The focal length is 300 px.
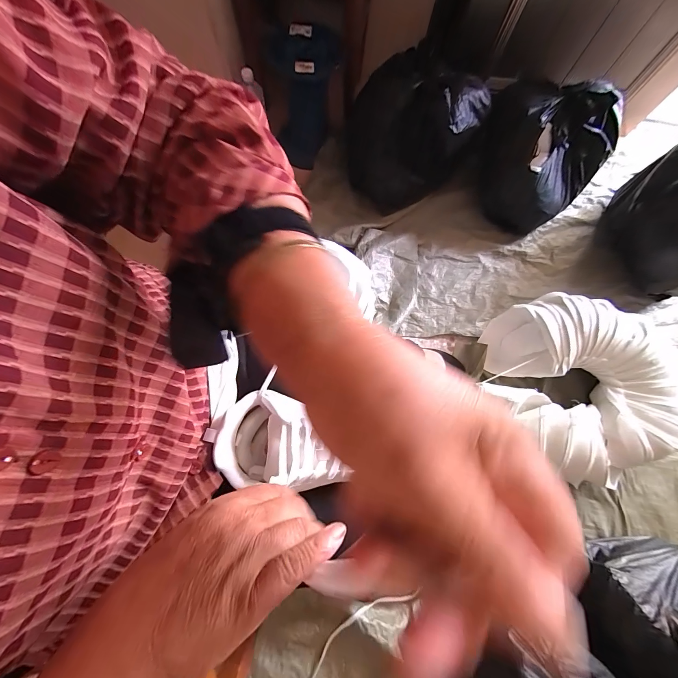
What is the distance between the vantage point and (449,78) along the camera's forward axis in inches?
28.47

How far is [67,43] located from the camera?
0.462 feet

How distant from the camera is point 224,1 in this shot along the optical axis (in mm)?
696

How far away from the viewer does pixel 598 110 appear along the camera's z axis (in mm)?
795

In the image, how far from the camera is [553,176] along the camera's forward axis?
2.794 feet

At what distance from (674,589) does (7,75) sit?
118.8cm

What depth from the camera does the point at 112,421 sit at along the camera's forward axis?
0.623 ft

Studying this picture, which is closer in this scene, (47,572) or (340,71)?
(47,572)

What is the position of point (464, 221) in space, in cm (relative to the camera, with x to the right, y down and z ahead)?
(43.5, -40.9, 103.5)

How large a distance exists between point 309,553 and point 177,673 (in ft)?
0.25

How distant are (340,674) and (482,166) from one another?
133.2 cm

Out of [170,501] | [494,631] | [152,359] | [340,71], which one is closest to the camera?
[152,359]

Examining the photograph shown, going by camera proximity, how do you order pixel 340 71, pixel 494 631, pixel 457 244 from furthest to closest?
pixel 457 244 > pixel 340 71 > pixel 494 631

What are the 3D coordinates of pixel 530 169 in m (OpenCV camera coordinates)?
(0.533, -0.472, 0.831)

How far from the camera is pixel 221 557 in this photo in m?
0.17

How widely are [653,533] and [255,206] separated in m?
1.20

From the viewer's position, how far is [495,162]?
2.792 feet

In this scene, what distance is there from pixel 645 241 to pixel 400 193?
73.3 cm

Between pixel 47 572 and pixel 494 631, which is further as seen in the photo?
pixel 494 631

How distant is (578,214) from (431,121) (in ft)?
2.29

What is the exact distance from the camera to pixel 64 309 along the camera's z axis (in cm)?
16.3

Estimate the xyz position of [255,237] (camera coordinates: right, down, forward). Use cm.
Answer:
(-4.2, -5.1, 14.8)

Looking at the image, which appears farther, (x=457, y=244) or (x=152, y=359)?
(x=457, y=244)
